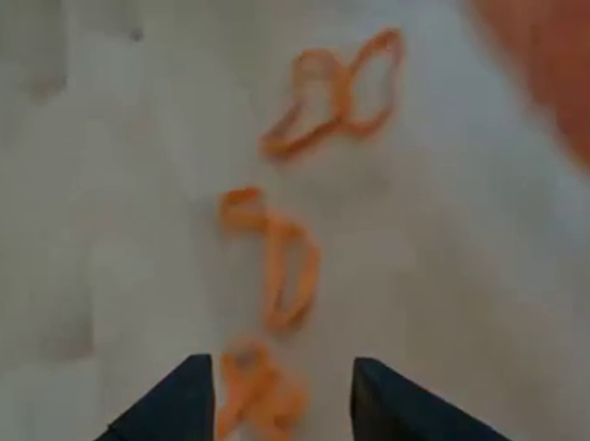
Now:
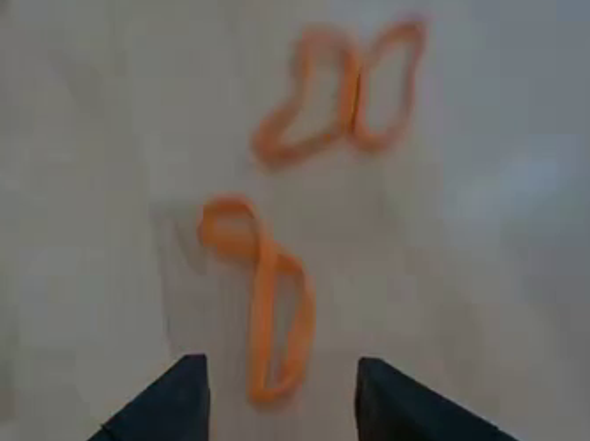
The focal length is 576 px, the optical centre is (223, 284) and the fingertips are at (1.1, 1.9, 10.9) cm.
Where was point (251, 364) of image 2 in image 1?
[267, 304]
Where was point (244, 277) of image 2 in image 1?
[257, 244]
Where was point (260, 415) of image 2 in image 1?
[279, 339]
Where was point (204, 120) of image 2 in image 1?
[220, 136]
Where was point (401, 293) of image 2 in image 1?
[391, 239]
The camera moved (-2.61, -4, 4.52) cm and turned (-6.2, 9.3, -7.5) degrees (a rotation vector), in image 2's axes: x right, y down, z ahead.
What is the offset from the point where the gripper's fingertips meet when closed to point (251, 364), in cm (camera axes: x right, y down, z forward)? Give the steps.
Same point in image 1: (267, 304)
Lens distortion: small
Corrected for the turn = (267, 304) rotated by (6.2, -9.3, 7.5) degrees = (175, 241)
Shift in y = 241 - 364 = -123 px
Pixels from centre = 241 - 284 = -43 px
Depth = (focal length * move down - pixels from centre * move ahead) / shift = (576 * (-4) - (-43) * 4.52) / (-123) = (-2304 - (-194.36)) / (-123) = -2109.64 / (-123) = 17.2 cm
Right of the camera = (x - centre x) * depth / focal length = (251 - 223) * 17.2 / 576 = 0.8 cm
Down from the camera = (y - centre y) * depth / focal length = (364 - 284) * 17.2 / 576 = 2.4 cm
From the fingertips = (right, down, depth) - fingertips = (0.8, 2.4, 17.2) - (1.1, 1.9, 10.9) = (-0.3, 0.5, 6.3) cm
Would closing now pinch that exact spot? no
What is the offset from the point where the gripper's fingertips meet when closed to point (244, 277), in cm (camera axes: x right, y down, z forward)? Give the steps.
Same point in image 1: (257, 244)
Lens distortion: small
Corrected for the turn = (257, 244) rotated by (6.2, -9.3, 7.5) degrees = (172, 179)
Shift in y = 179 - 277 = -98 px
Pixels from centre = 179 - 284 = -105 px
Depth = (focal length * move down - pixels from centre * move ahead) / shift = (576 * (-4) - (-105) * 4.52) / (-98) = (-2304 - (-474.6)) / (-98) = -1829.4 / (-98) = 18.7 cm
Right of the camera = (x - centre x) * depth / focal length = (244 - 223) * 18.7 / 576 = 0.7 cm
Down from the camera = (y - centre y) * depth / focal length = (277 - 284) * 18.7 / 576 = -0.2 cm
From the fingertips = (right, down, depth) - fingertips = (0.7, -0.2, 18.7) - (1.1, 1.9, 10.9) = (-0.4, -2.1, 7.8) cm
Would closing now pinch that exact spot? no
